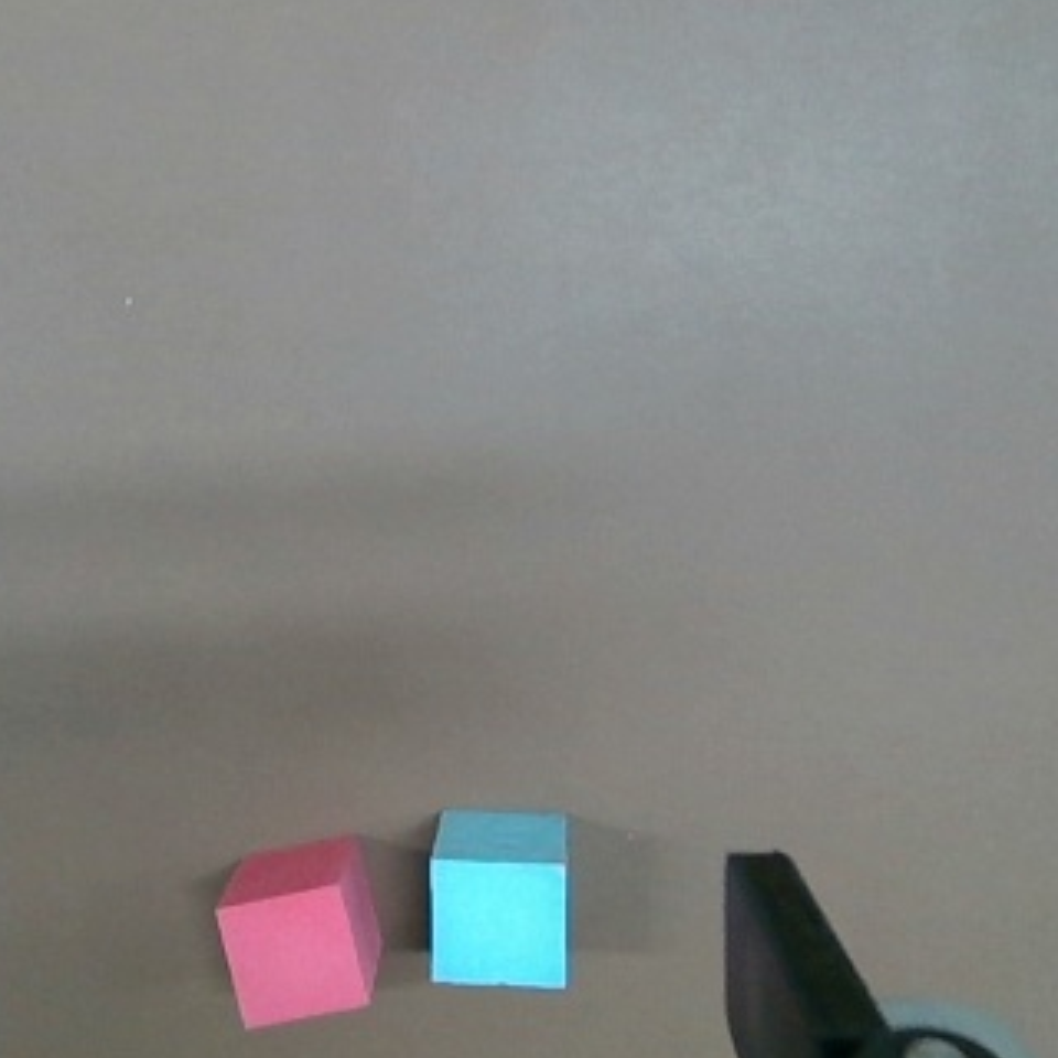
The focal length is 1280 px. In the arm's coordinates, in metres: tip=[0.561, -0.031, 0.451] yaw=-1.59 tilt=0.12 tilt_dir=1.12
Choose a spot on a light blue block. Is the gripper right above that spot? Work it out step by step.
Light blue block: at (500, 864)
Spot straight below the gripper: (506, 468)
Offset right in the image: about -0.003 m
Offset up in the image: about -0.174 m
Image right, in the arm's axes = (cos(yaw), sin(yaw)) = (cos(-1.59), sin(-1.59)) = (-0.019, -1.000)
Image up, in the arm's axes = (-sin(yaw), cos(yaw)) = (1.000, -0.019)
Move = offset right * image right + offset up * image up = -0.003 * (-0.019, -1.000) + (-0.174) * (1.000, -0.019) = (-0.174, 0.006) m
Goal = tip + move = (0.561, -0.031) + (-0.174, 0.006) = (0.387, -0.025) m
Length of the move = sqrt((-0.174)^2 + 0.006^2) = 0.174 m
Lined up (within 0.02 m)? 0.174 >= 0.02, so no
